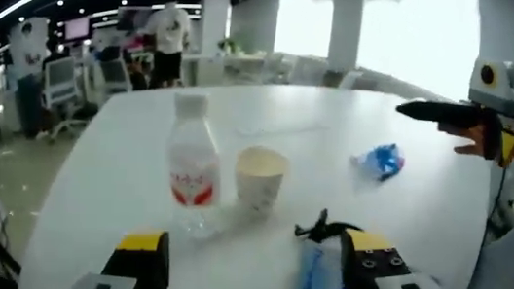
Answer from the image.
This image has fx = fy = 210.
the paper cup at (261, 166) end-to-end length: 0.099 m
the paper cup at (261, 166) span across: 0.059 m
measured depth of the small blue packet at (383, 162): 0.419 m
direct distance the small blue packet at (383, 162)–the paper cup at (261, 166): 0.330 m
